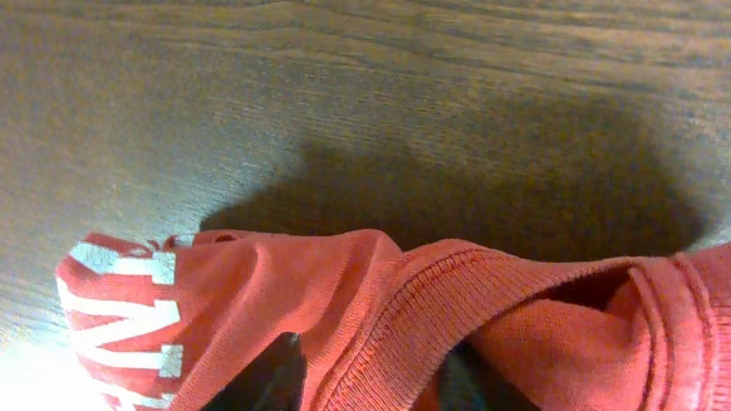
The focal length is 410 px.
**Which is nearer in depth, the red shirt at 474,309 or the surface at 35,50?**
the red shirt at 474,309

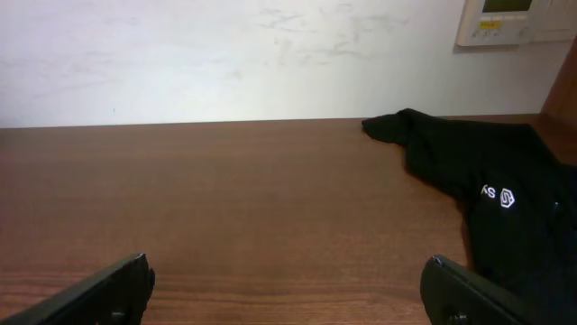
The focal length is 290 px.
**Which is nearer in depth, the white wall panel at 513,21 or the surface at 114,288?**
the surface at 114,288

